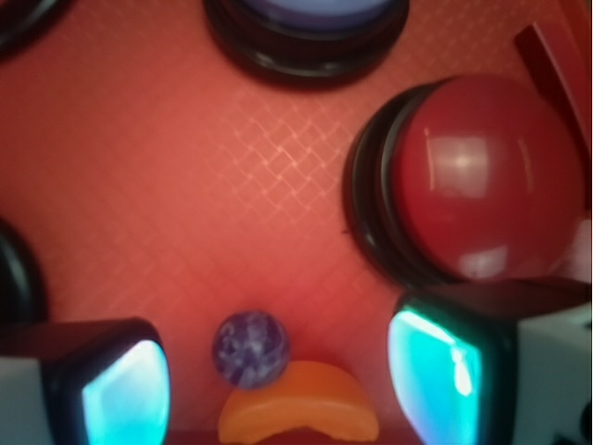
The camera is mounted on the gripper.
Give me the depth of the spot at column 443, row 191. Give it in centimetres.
9 centimetres
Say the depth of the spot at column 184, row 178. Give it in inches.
5 inches
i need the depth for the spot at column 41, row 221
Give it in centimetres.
11 centimetres
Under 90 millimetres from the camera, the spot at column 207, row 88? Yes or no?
No
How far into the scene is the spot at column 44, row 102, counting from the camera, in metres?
0.12 metres
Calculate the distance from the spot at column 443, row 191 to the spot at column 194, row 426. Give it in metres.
0.12 metres
